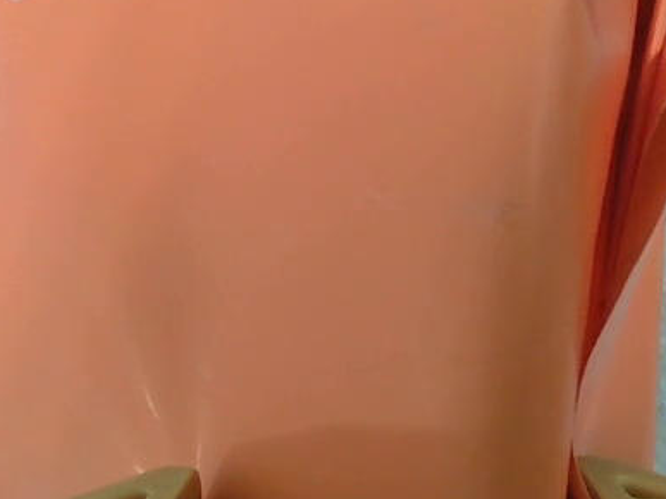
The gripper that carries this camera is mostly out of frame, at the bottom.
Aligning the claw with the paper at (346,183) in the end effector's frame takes 0.4 centimeters to the left and 4.1 centimeters up.
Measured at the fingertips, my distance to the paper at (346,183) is 4.3 centimeters.
